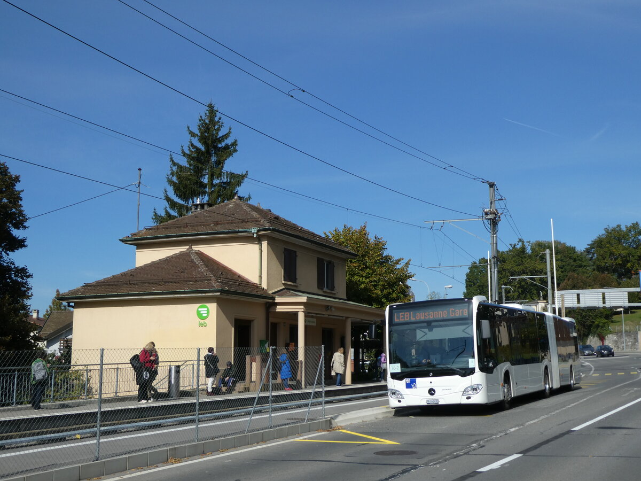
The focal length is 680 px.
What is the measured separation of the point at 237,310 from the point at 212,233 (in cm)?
477

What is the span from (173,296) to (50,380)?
12.3 meters

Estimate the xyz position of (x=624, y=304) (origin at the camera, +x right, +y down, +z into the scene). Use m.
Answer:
(34.02, 7.20, 76.50)

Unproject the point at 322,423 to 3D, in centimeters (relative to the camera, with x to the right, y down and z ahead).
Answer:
(4, 395, 1477)

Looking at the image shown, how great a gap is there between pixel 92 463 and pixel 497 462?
5.71m

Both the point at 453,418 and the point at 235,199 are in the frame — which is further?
the point at 235,199

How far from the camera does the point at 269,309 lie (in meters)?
29.1

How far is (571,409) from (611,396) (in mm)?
4962

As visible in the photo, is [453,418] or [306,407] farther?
[306,407]

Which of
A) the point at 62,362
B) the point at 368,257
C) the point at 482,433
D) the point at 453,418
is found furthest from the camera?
the point at 368,257

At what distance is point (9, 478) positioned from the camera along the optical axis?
846 cm

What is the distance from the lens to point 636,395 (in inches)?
870

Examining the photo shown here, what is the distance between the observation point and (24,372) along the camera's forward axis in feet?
39.5

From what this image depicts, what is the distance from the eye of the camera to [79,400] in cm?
1394

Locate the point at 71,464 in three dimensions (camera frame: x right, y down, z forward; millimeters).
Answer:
(-3547, 3189, 9758)

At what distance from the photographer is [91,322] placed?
2806 centimetres

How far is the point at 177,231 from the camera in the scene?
32.0 metres

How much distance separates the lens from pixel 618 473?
884 centimetres

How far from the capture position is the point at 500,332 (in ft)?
60.6

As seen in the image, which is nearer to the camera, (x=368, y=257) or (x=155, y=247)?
(x=155, y=247)

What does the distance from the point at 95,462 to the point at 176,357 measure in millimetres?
16426

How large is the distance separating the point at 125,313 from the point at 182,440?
1618cm

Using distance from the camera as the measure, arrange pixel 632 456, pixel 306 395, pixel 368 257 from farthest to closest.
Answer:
1. pixel 368 257
2. pixel 306 395
3. pixel 632 456
